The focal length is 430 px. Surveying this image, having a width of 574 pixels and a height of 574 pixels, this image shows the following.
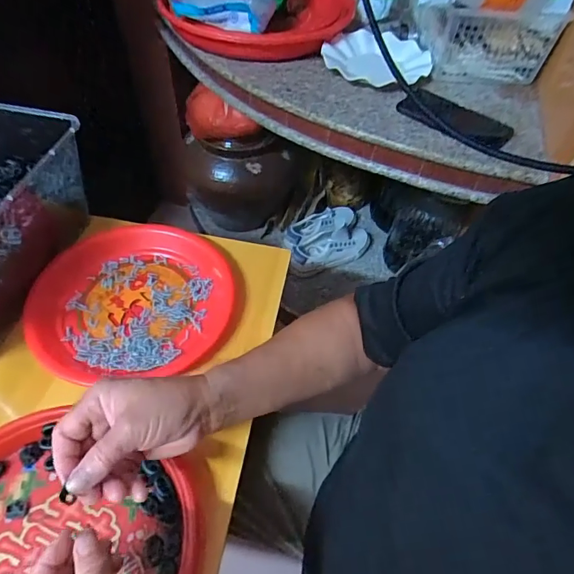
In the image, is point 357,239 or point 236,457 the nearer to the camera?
point 236,457

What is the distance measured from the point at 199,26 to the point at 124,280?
17.79 inches

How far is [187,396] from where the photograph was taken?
1.068 feet

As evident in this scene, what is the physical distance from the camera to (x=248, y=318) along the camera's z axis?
1.692 ft

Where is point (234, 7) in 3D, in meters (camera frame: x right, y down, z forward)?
(-0.083, -0.440, 0.676)

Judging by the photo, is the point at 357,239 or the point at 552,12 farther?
the point at 357,239

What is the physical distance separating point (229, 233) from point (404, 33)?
64.3cm

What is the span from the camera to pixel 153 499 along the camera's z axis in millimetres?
384

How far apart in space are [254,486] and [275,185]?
0.786 meters

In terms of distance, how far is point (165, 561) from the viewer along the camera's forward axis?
36.1 centimetres

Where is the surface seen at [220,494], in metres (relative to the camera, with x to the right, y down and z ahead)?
(-0.062, 0.193, 0.400)

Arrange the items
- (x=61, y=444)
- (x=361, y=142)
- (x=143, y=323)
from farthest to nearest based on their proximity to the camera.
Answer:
(x=361, y=142) → (x=143, y=323) → (x=61, y=444)

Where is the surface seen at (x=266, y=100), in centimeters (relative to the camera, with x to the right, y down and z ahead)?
(-3.3, -29.5, 67.9)

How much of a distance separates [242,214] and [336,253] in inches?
10.58

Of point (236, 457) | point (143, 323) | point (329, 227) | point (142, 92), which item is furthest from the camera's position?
point (329, 227)

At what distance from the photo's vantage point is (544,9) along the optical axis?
0.677 metres

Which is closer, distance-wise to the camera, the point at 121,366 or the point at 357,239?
the point at 121,366

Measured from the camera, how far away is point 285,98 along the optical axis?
0.673 metres

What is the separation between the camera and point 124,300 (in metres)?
0.524

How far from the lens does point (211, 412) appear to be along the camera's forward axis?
0.342 meters

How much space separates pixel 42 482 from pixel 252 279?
0.308 meters

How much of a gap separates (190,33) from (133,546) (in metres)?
0.733

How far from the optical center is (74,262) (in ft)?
1.733
